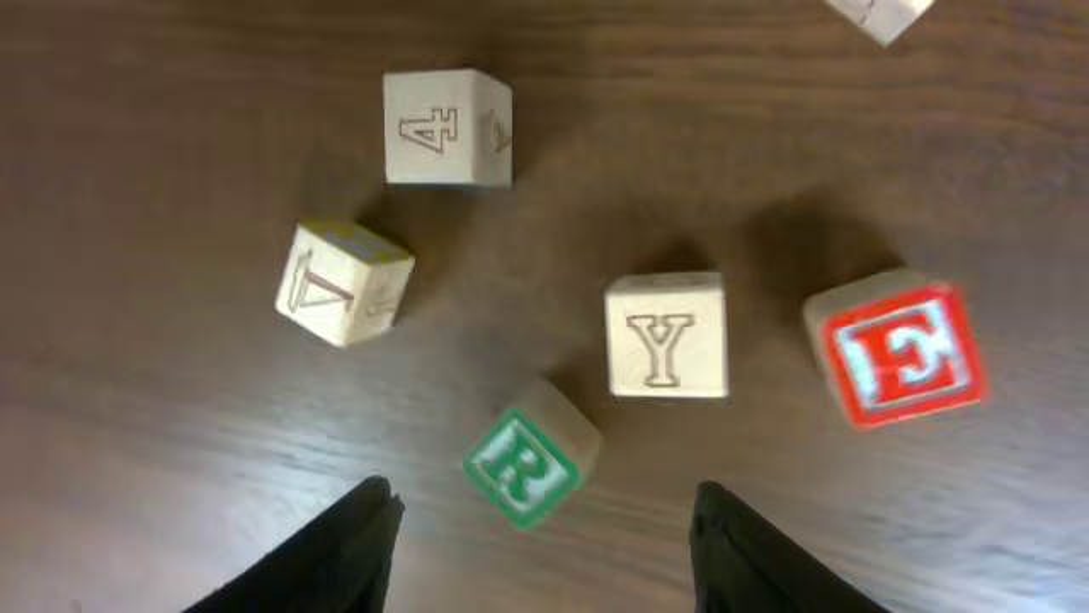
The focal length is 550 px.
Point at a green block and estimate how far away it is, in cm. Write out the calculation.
Position in the image: (516, 465)
Endpoints: (486, 437), (556, 506)
Apparent size = sqrt((556 - 486)^2 + (506 - 437)^2) = 98 px
Real size ≈ 2.9 cm
Depth = focal length * real size / apparent size = 550 * 2.9 / 98 = 16.3 cm
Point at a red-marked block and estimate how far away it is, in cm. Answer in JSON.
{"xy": [890, 334], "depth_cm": 13.0}
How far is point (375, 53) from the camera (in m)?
0.189
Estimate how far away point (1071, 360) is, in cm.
14.5
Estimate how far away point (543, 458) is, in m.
0.163
